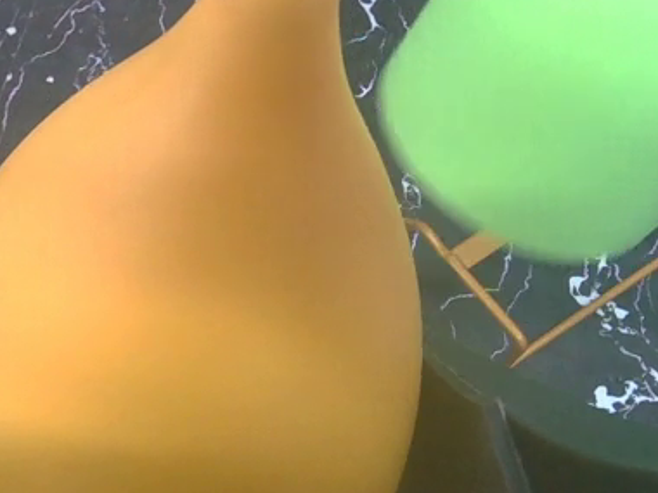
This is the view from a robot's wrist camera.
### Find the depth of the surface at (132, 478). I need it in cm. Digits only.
8.1

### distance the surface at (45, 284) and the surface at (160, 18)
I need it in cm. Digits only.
42.2

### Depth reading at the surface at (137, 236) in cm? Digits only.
7.4

